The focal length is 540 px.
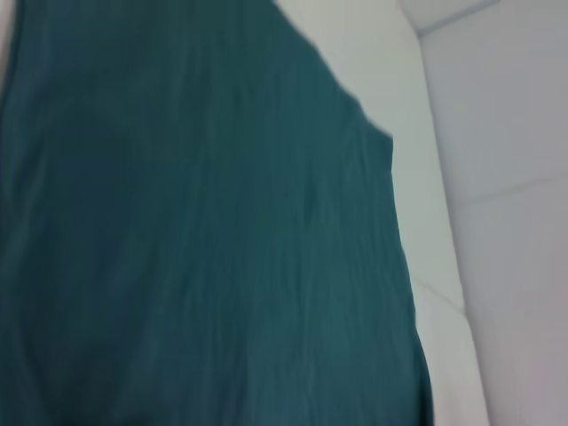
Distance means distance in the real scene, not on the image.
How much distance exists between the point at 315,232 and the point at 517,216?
0.532m

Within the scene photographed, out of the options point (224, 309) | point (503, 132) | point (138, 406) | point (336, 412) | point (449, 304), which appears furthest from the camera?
point (503, 132)

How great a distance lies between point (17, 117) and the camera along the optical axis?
0.253 metres

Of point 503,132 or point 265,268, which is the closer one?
point 265,268

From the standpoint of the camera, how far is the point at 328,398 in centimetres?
42.6

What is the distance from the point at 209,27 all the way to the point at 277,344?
0.807ft

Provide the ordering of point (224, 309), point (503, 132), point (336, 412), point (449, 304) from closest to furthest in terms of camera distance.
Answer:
point (224, 309)
point (336, 412)
point (449, 304)
point (503, 132)

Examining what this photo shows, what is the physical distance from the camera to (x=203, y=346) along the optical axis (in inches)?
12.60

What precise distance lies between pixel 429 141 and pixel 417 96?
86mm

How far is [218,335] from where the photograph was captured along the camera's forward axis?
334 millimetres

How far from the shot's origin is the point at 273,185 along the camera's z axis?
44.5cm

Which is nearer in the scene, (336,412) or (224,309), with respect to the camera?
(224,309)

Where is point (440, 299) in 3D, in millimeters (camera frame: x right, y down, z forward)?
(229, 117, 767)

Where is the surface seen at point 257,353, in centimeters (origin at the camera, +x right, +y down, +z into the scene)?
(-1.4, 9.2, 36.3)

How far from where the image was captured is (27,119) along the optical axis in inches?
10.11

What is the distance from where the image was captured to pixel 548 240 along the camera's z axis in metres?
0.844

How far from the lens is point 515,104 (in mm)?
946

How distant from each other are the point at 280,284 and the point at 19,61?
0.764 feet

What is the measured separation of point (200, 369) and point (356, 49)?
1.806ft

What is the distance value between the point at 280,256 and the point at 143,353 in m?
0.165

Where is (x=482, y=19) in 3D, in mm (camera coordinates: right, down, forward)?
(386, -375, 1035)

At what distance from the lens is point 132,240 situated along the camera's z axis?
0.958 feet

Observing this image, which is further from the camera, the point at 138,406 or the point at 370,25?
the point at 370,25
